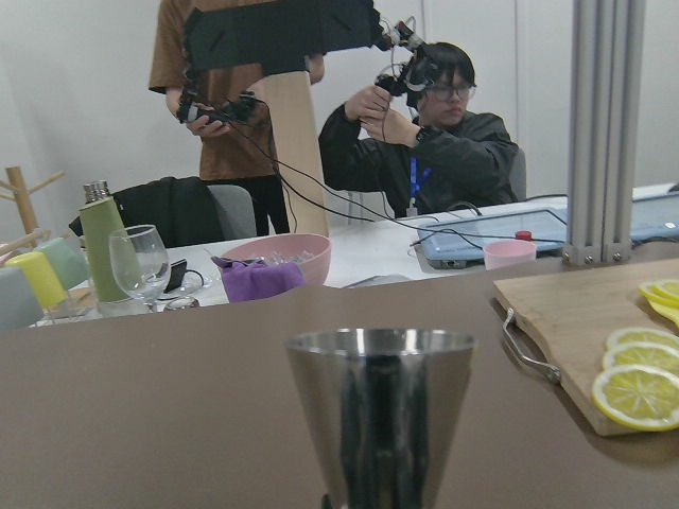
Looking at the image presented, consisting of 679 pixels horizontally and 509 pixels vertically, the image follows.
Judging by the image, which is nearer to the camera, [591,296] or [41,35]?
[591,296]

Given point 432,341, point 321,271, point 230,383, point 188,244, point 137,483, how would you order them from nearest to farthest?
point 432,341 → point 137,483 → point 230,383 → point 321,271 → point 188,244

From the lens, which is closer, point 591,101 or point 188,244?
point 591,101

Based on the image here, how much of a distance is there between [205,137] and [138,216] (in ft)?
1.227

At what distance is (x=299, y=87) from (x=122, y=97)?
1630mm

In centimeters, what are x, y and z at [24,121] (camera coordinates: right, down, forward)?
(-153.2, -66.2, 238.8)

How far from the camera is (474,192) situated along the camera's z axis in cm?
136.0

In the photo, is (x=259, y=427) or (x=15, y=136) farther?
(x=15, y=136)

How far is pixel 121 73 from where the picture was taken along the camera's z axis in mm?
2349

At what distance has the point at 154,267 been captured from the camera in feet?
2.258

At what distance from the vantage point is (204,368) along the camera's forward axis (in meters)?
0.479

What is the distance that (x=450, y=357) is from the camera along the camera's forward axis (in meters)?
0.122

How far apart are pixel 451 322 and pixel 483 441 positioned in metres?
0.177

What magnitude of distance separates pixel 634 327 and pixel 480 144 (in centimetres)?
97.6

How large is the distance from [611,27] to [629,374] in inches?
13.89

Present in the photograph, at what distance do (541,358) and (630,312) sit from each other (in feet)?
0.313

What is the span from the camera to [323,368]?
12.3cm

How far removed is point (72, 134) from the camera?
242.4 centimetres

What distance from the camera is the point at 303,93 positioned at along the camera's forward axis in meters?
1.128

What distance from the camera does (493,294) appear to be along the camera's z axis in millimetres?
547

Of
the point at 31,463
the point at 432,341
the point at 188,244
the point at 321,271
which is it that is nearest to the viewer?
the point at 432,341

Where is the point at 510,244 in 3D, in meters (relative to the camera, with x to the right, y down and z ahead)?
(0.266, -0.020, 0.770)

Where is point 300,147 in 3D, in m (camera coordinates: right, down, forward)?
(-0.093, -0.259, 1.164)
